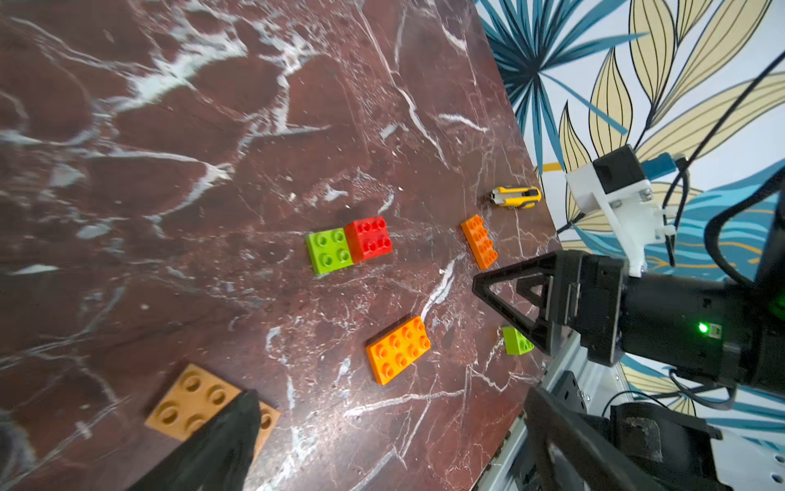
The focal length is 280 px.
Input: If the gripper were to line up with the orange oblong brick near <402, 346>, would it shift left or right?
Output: Right.
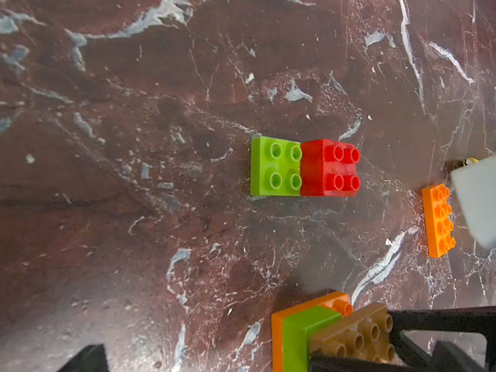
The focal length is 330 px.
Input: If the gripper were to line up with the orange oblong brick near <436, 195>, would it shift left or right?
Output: Right.
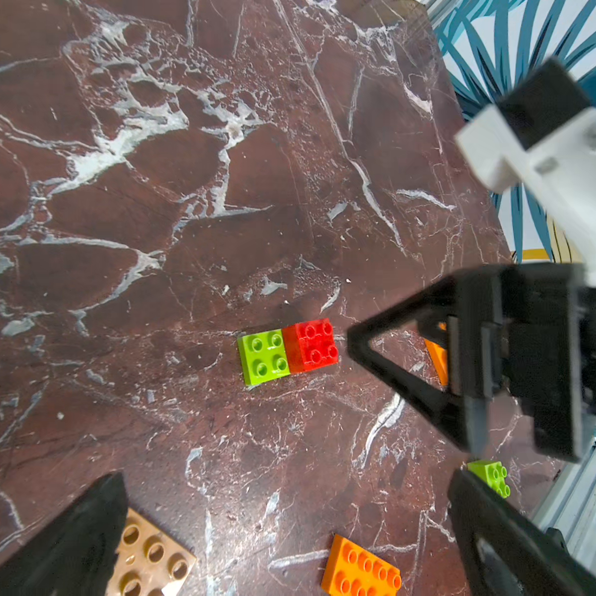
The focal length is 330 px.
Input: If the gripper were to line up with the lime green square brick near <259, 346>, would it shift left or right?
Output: Left.
